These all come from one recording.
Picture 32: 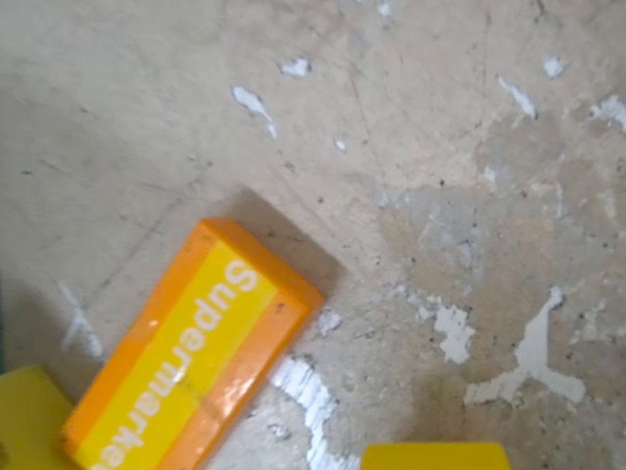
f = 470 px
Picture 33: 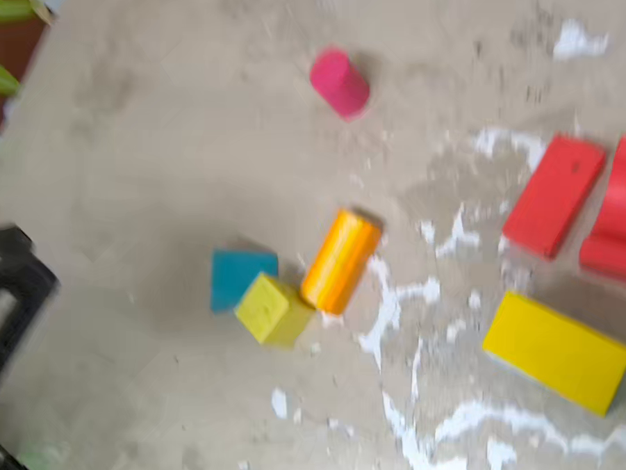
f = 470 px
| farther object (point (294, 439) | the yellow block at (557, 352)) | Point (294, 439). |
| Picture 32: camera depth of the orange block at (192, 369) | 104 mm. |
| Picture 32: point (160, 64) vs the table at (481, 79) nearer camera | The table at (481, 79). |
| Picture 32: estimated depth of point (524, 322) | 98 mm. |
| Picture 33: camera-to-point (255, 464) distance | 299 mm. |
